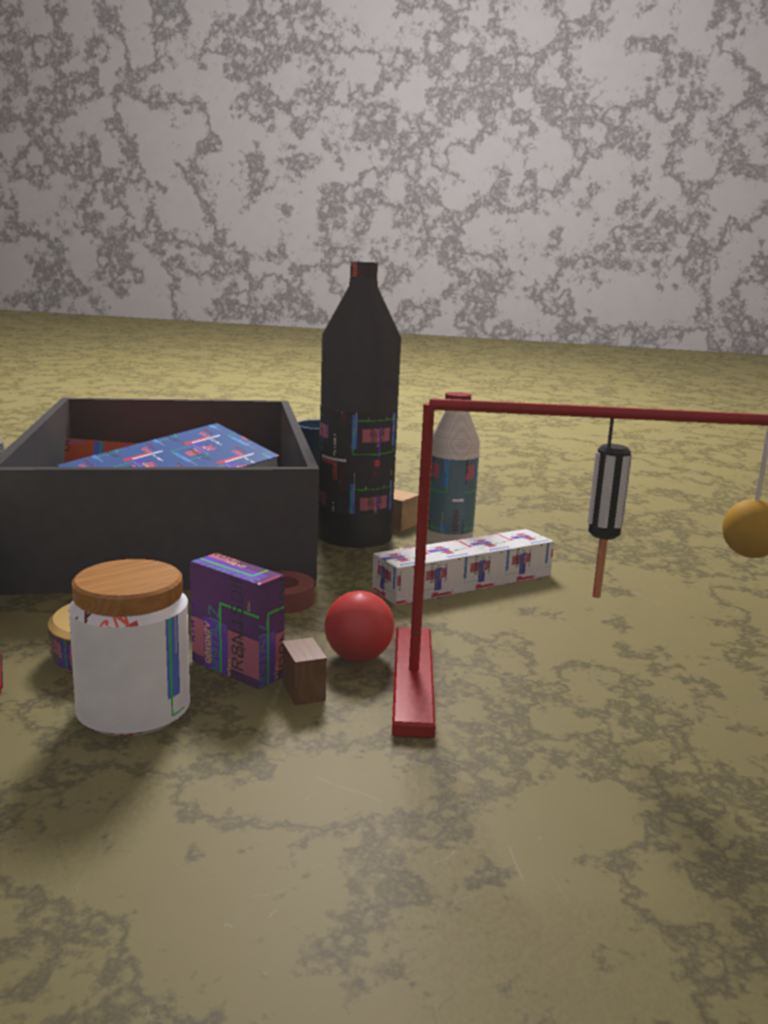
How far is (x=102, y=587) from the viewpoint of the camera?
553 millimetres

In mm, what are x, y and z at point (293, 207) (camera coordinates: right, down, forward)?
(-402, -1351, 3778)

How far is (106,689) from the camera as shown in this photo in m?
0.555

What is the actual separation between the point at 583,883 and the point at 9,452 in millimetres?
650

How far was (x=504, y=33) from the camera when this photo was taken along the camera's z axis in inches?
135.06

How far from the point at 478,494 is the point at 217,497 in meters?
0.501

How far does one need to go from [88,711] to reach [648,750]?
0.379 meters

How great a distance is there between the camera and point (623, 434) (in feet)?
5.574

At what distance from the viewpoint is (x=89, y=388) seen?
1968 mm

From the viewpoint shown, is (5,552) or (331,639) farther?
(5,552)

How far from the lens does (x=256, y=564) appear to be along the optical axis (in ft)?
2.719

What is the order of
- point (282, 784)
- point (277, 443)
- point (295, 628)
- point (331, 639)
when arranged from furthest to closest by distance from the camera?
1. point (277, 443)
2. point (295, 628)
3. point (331, 639)
4. point (282, 784)

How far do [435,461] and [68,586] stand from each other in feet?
1.348

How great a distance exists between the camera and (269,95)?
366.9 centimetres

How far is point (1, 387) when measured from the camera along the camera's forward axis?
1929 millimetres

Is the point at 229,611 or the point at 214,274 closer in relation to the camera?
the point at 229,611

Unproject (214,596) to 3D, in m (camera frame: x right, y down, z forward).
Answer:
(-0.129, 0.064, 0.648)

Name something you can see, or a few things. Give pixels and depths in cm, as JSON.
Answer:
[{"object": "block", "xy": [304, 671], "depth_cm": 61.5}, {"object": "box", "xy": [237, 619], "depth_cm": 63.7}]
